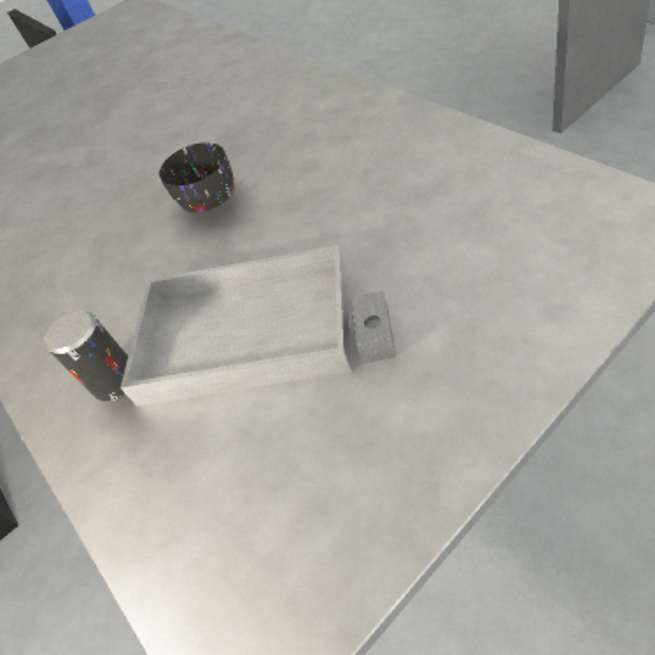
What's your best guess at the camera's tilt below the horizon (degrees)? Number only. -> 50
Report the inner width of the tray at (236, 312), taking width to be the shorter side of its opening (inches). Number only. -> 7
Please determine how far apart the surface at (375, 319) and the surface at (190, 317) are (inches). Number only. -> 11
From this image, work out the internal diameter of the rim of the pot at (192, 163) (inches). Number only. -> 5
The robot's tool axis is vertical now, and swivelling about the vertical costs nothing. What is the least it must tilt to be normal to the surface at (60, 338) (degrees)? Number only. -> 1
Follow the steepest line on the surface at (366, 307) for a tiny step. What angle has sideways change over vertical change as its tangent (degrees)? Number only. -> 89
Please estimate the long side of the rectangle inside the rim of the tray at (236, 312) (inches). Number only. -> 11
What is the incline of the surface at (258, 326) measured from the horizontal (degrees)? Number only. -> 0
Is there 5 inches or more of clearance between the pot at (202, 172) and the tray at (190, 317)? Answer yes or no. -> yes
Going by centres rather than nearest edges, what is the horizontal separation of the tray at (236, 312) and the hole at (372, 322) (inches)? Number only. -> 8
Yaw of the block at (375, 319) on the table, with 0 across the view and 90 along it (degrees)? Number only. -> 86
